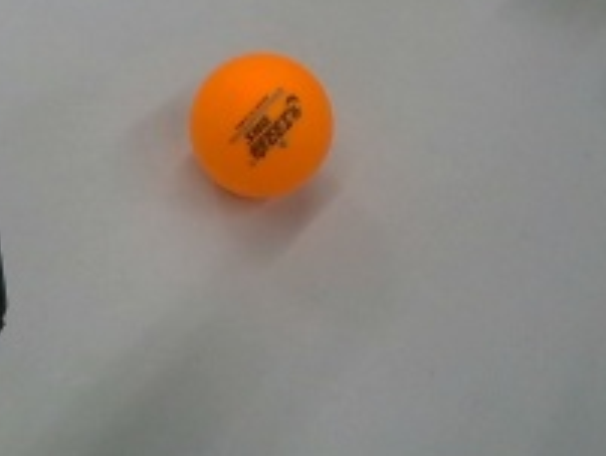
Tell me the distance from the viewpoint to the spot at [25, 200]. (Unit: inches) It's roughly 6.8 in from the lens.
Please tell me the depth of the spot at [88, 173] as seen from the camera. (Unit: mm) That's 184 mm.
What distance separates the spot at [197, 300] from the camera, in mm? It's roughly 173 mm from the lens.
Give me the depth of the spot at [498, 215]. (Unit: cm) It's about 21.6 cm away.
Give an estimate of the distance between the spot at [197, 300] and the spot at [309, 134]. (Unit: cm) About 5.2 cm, straight-line.
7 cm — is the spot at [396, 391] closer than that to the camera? No
